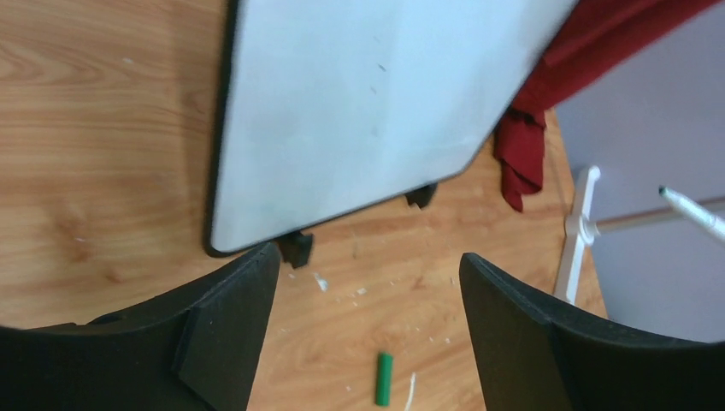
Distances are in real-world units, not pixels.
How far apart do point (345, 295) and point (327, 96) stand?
0.591ft

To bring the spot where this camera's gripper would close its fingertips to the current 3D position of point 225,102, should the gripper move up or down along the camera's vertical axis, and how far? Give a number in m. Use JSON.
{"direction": "up", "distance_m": 0.063}

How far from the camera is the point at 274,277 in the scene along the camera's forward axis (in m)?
0.145

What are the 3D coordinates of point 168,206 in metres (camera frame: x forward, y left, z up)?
(0.237, 0.129, 0.002)

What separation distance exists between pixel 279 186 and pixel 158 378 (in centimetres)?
15.6

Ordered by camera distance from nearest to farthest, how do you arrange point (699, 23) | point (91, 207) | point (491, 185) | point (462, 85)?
point (91, 207)
point (462, 85)
point (491, 185)
point (699, 23)

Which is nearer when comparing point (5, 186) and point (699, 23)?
point (5, 186)

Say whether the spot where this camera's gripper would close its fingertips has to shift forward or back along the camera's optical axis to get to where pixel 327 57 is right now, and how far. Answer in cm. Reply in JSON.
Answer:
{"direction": "forward", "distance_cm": 2.3}

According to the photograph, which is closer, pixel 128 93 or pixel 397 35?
pixel 397 35

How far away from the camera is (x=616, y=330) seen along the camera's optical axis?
0.230 feet

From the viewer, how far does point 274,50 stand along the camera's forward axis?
0.151m

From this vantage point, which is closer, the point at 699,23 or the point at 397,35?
the point at 397,35

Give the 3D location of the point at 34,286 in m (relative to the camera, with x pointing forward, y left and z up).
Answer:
(0.187, 0.172, -0.039)

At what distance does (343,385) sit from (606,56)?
372mm

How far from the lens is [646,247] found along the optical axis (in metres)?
0.703

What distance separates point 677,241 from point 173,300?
845mm

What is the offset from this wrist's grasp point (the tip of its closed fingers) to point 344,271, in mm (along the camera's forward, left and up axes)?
(168, 21, -35)

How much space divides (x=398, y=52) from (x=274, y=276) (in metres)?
0.137

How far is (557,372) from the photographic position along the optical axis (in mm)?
70

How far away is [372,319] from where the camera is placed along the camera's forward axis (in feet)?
1.072

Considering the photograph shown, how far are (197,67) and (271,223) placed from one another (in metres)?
0.133

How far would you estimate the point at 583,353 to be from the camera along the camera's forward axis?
6.2 centimetres

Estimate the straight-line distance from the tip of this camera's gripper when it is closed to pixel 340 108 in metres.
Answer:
0.093

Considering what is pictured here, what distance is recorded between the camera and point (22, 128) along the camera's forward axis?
197 mm

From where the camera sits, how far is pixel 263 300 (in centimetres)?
13.1

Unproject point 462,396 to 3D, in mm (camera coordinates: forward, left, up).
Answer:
(383, -97, -195)

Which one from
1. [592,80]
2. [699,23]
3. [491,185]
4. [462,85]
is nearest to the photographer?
[462,85]
